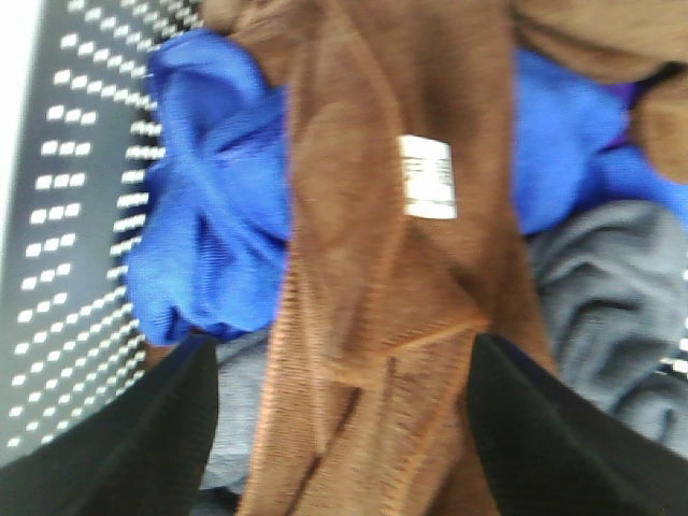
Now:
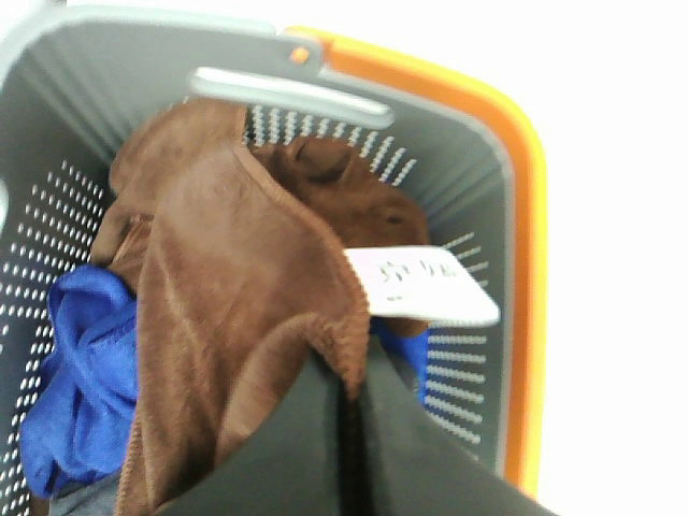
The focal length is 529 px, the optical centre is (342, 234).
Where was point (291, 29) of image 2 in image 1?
out of view
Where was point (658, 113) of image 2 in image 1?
out of view
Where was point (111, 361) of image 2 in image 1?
[250, 182]
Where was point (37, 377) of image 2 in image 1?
[143, 193]
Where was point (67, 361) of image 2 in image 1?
[185, 176]
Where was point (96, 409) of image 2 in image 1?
[230, 246]
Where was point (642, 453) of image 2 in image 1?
out of view
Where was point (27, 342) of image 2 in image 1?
[125, 140]
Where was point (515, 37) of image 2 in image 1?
out of view
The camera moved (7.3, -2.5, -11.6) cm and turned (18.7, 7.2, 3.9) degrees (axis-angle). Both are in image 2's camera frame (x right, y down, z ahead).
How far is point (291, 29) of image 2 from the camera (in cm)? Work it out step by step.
In image 1: out of view, so can't triangulate
Estimated depth ≈ 24.4 cm
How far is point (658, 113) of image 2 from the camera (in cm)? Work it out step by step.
In image 1: out of view, so can't triangulate
Estimated depth ≈ 49.4 cm
